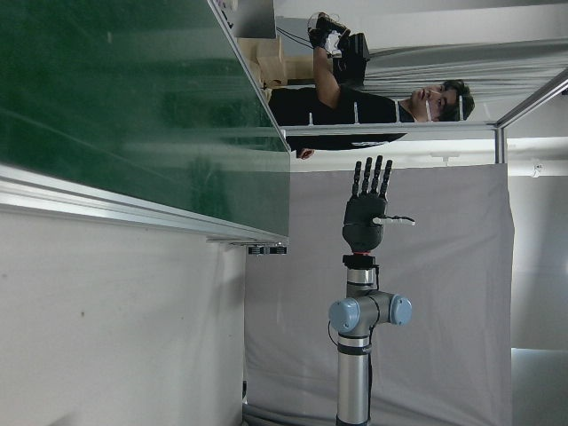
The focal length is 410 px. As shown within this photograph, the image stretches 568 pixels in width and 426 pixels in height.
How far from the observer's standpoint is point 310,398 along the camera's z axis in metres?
1.491

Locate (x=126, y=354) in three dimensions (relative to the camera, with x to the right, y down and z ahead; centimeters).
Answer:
(-27.0, 24.1, 69.5)

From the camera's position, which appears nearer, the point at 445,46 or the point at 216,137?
the point at 216,137

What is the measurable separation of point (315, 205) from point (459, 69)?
150.5 cm

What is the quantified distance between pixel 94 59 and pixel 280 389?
4.802 ft

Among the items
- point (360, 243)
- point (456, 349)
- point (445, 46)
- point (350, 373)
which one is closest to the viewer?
point (350, 373)

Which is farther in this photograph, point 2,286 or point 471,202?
point 471,202

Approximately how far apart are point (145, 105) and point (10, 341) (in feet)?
1.054

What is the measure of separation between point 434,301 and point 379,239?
1.508 feet

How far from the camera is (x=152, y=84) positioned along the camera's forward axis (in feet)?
1.109

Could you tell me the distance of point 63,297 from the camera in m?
0.536

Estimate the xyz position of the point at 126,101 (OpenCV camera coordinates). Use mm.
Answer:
(-116, -81, 298)

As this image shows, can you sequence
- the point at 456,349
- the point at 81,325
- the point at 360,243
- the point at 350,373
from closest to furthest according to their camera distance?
1. the point at 81,325
2. the point at 350,373
3. the point at 360,243
4. the point at 456,349

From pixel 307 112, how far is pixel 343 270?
0.714 metres

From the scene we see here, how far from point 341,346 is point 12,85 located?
937 mm

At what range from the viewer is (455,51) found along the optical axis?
93.27 inches

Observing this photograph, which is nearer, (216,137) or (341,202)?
(216,137)

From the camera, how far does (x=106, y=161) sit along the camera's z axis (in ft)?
0.894

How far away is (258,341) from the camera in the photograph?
152.7 centimetres

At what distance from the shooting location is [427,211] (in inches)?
57.34

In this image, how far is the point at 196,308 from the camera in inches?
40.68

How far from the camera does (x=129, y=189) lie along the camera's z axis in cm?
30.4

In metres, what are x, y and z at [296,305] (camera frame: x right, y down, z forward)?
(0.042, 0.342, 1.509)
